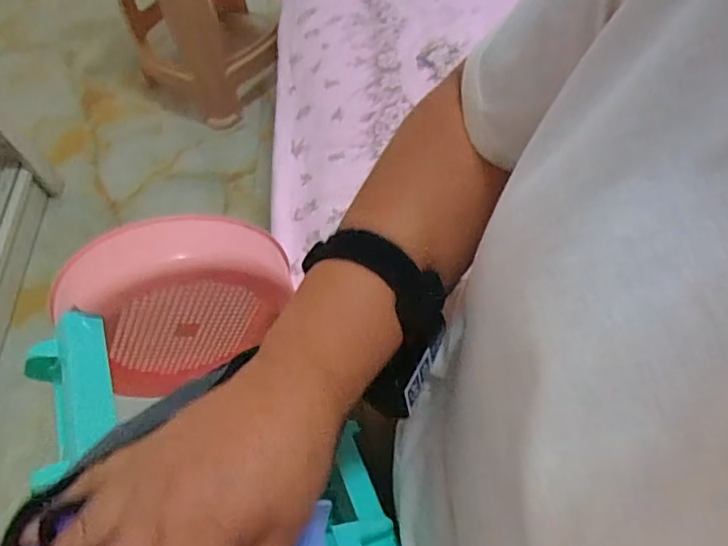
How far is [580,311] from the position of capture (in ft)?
0.603

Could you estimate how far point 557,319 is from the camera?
0.624ft

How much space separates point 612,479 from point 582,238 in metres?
0.077

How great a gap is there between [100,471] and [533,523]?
0.186 metres

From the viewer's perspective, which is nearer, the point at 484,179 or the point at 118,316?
the point at 484,179

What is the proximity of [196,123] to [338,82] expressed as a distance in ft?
2.502

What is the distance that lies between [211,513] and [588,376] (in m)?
0.150

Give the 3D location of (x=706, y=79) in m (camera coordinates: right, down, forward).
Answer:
(0.102, -0.057, 0.162)

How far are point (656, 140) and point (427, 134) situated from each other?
163 millimetres

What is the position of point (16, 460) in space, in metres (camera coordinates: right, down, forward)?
(-0.688, 0.371, 1.080)

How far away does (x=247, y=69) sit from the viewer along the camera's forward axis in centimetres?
136.0

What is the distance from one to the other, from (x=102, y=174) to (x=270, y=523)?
51.52 inches

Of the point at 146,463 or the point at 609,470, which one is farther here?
the point at 146,463

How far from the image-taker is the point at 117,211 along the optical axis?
139.8cm

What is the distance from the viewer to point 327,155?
2.314 feet

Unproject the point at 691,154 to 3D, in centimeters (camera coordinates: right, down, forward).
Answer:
(9.9, -3.6, 16.5)

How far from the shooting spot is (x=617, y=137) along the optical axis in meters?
0.181

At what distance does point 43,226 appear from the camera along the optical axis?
126.5cm

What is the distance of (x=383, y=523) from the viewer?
33.1cm

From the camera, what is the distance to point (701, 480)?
0.486 feet

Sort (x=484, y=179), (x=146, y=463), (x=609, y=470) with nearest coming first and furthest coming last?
1. (x=609, y=470)
2. (x=146, y=463)
3. (x=484, y=179)

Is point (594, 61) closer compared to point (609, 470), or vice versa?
point (609, 470)

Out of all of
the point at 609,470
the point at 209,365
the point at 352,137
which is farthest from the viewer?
the point at 352,137
